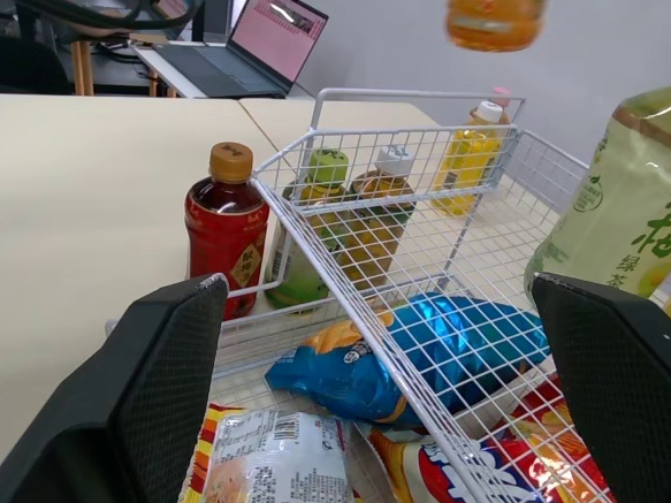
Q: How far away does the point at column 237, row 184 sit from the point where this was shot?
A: 12.5 inches.
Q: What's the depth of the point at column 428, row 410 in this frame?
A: 5.9 inches.
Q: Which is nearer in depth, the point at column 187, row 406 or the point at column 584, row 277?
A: The point at column 187, row 406.
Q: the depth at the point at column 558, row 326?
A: 3.6 inches.
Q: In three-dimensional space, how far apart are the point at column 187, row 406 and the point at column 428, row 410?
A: 3.8 inches.
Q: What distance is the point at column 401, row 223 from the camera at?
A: 15.1 inches.
